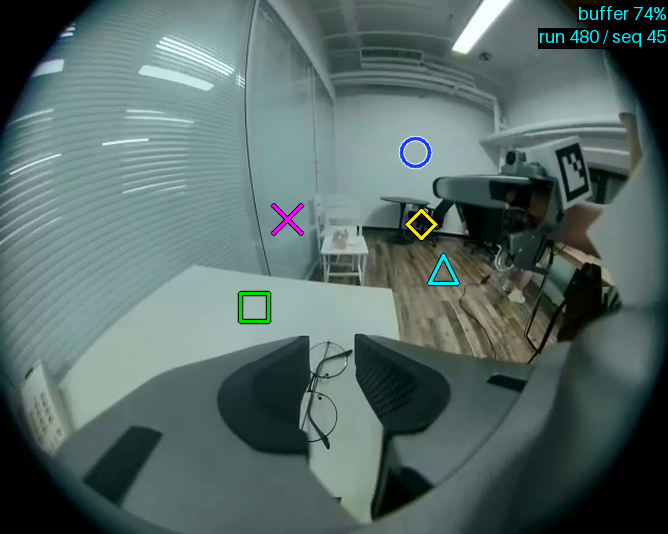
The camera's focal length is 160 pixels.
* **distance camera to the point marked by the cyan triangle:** 1.75 meters
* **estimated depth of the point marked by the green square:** 0.28 meters
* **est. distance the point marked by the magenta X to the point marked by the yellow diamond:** 2.47 meters
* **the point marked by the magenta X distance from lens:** 1.10 meters
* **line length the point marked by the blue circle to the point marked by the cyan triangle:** 2.16 meters
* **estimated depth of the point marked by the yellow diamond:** 2.60 meters
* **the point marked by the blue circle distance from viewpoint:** 2.30 meters
